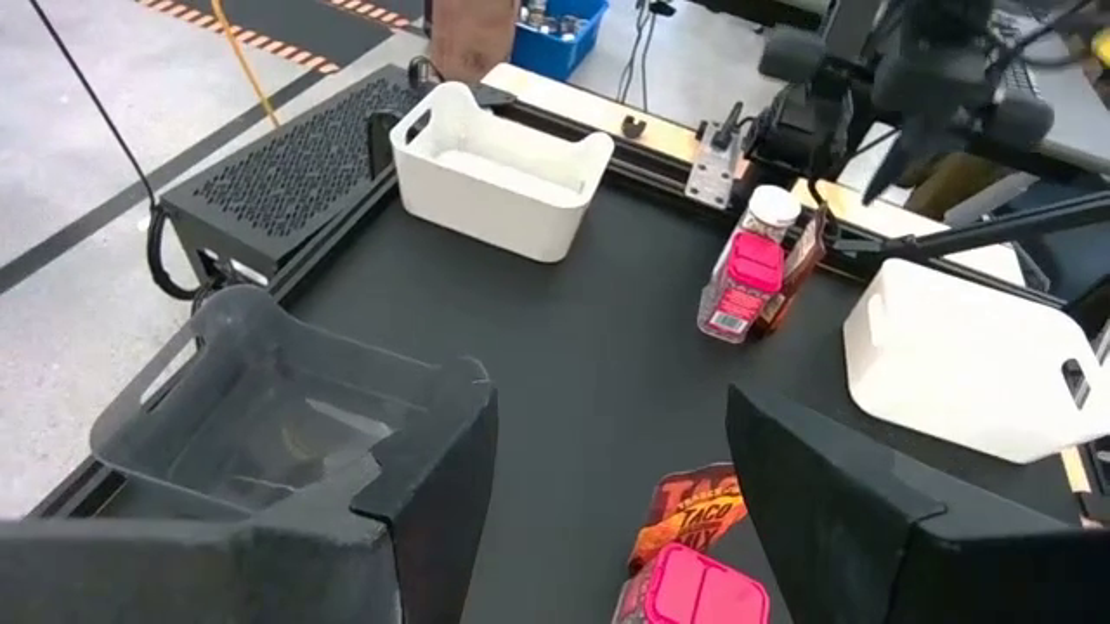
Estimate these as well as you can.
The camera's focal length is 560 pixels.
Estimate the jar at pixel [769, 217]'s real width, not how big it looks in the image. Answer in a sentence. The jar at pixel [769, 217] is roughly 42 millimeters across.
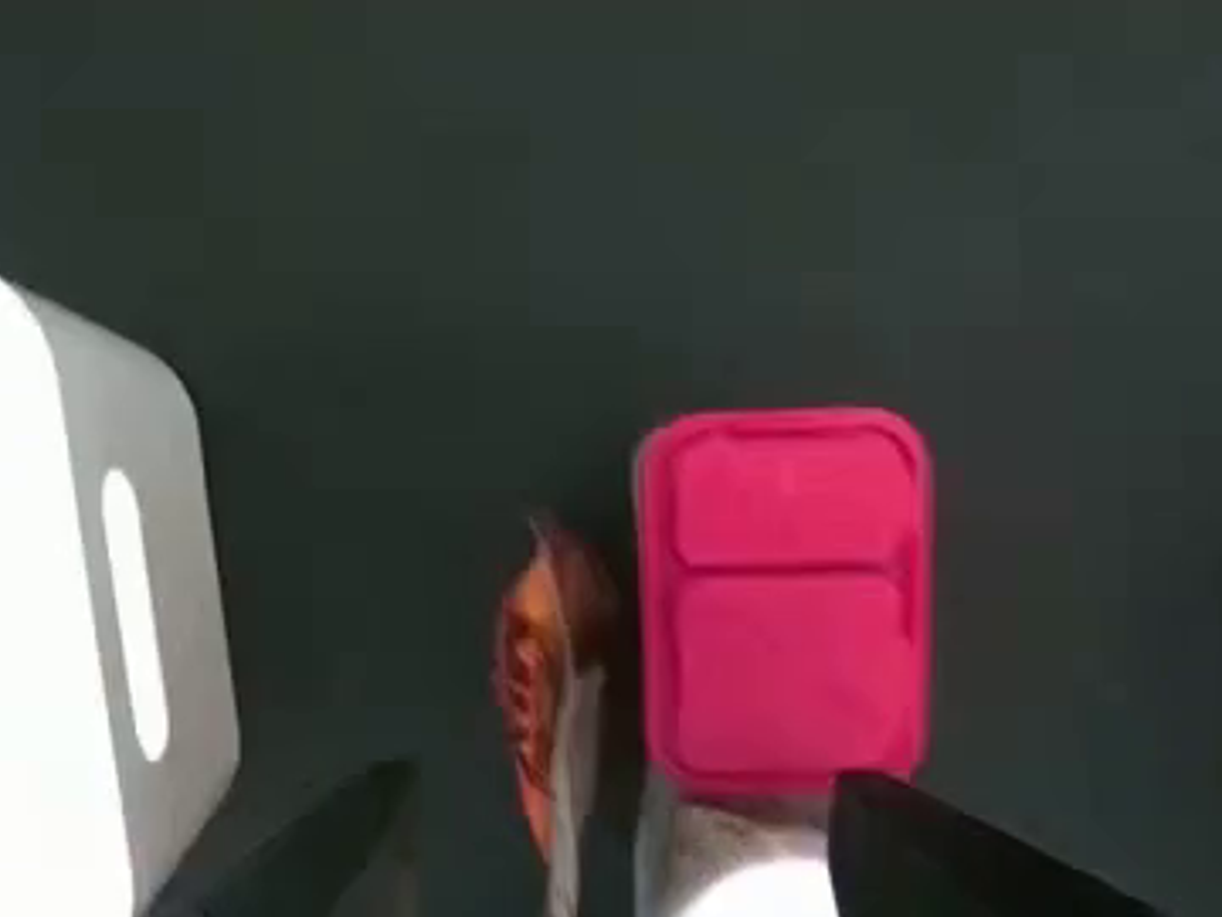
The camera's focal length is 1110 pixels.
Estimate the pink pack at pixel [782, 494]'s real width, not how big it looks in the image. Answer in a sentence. The pink pack at pixel [782, 494] is roughly 47 millimeters across.
